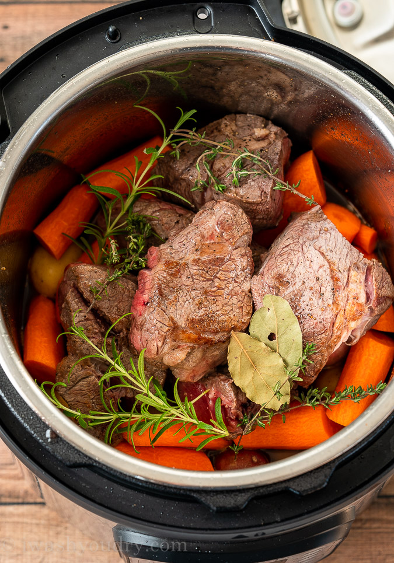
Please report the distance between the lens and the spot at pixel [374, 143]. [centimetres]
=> The camera is 44.3 centimetres from the spot at pixel [374, 143].
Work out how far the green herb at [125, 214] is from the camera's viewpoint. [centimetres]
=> That's 47.4 centimetres.
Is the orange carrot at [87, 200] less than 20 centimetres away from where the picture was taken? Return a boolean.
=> false
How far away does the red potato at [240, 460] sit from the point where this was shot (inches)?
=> About 17.5 inches from the camera.
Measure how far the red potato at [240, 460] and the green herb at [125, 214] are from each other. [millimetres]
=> 161 millimetres
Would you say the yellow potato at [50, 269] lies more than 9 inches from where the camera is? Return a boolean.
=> true
